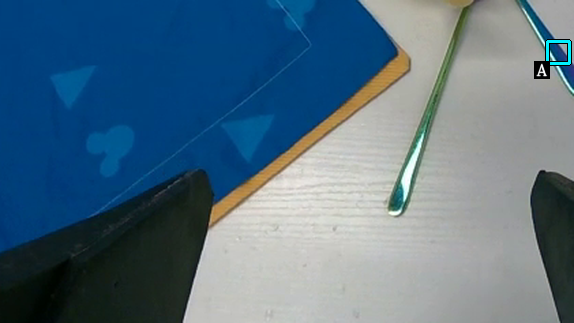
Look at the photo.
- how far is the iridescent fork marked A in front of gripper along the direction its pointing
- 169 mm.
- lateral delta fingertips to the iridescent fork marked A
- Right by 120 mm.
